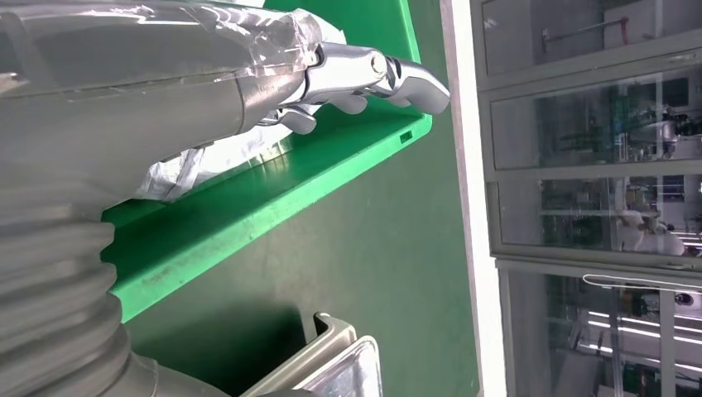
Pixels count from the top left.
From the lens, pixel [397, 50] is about 34.3 cm away.
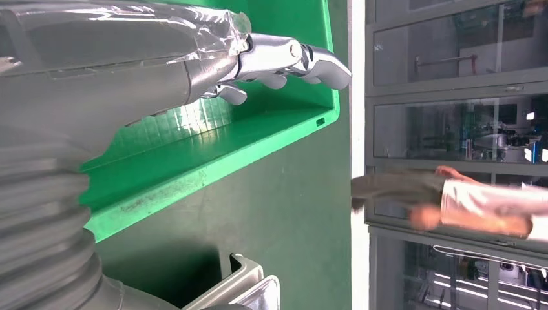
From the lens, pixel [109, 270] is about 27.6 cm away.
